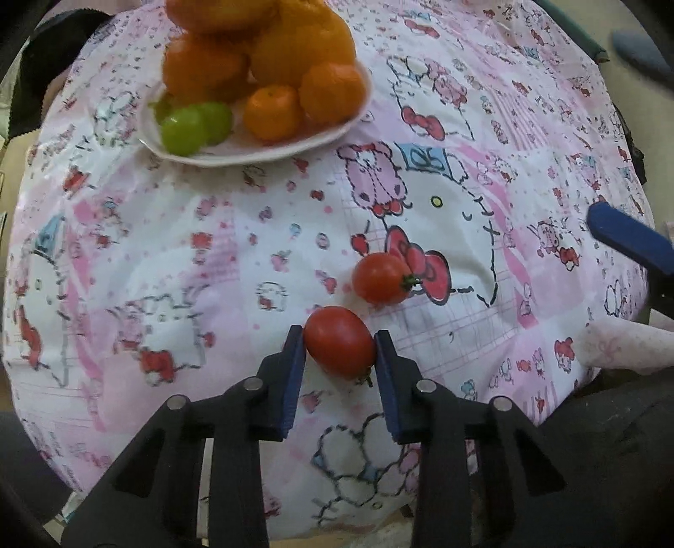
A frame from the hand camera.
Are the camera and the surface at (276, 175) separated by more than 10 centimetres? yes
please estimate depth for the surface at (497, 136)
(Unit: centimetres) 20.9 centimetres
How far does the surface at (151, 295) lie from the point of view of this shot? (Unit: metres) 0.127 metres
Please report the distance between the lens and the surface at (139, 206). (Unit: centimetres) 13.8 centimetres
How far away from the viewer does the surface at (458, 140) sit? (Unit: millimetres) 200 millimetres
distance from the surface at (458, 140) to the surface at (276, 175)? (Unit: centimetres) 16.7 centimetres
